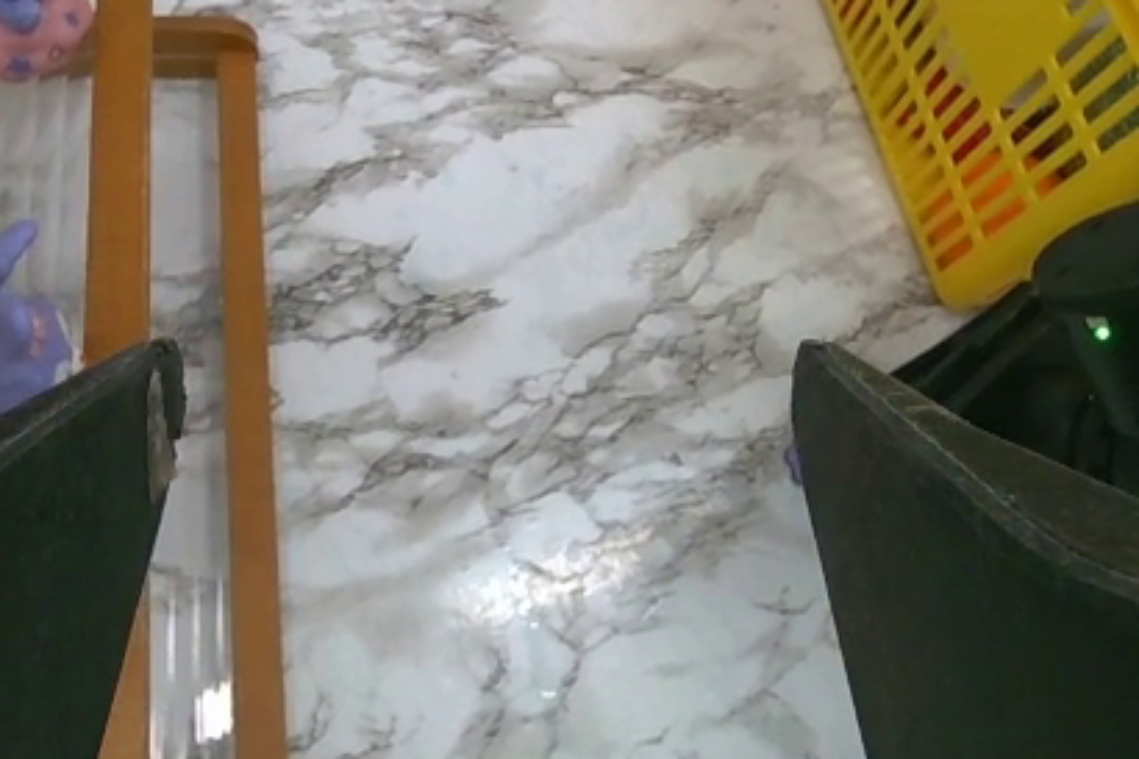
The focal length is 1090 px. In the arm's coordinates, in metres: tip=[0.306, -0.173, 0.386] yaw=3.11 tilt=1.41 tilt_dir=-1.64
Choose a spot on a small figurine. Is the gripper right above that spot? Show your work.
Small figurine: pixel (1, 6)
Spot straight below the gripper: (323, 708)
Gap right in the picture ≈ -0.137 m
Gap up in the picture ≈ 0.193 m
Picture right, in the arm's axes = (cos(yaw), sin(yaw)) = (cos(3.11), sin(3.11)) = (-1.000, 0.032)
Picture up, in the arm's axes = (-sin(yaw), cos(yaw)) = (-0.032, -1.000)
Move = gap right × picture right + gap up × picture up = -0.137 × (-1.000, 0.032) + 0.193 × (-0.032, -1.000) = (0.131, -0.197) m
Target = tip + move = (0.306, -0.173) + (0.131, -0.197) = (0.437, -0.370) m
Distance to move = √(0.131² + (-0.197)²) = 0.237 m
Lined up (within 0.02 m)? 0.237 ≥ 0.02, so no
